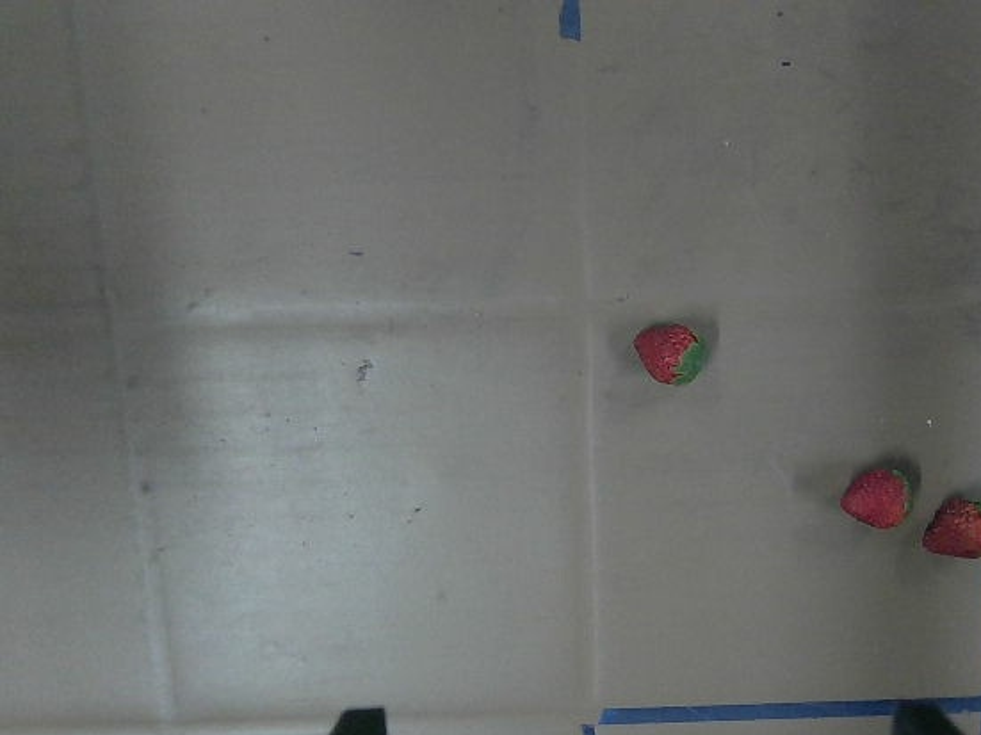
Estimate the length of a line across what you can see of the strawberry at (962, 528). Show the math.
Actual size ~ 3.2 cm
Endpoints: (957, 556), (968, 500)
Apparent size = sqrt((968 - 957)**2 + (556 - 500)**2) = 57 px
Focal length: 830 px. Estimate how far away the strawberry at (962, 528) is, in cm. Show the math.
Depth = focal length * actual size / apparent size = 830 * 3.2 / 57 = 46.6 cm
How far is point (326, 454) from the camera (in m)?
0.456
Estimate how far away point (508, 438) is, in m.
0.456
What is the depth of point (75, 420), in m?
0.450
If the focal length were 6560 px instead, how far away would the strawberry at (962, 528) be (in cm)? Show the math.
Depth = focal length * actual size / apparent size = 6560 * 3.2 / 57 = 368.3 cm
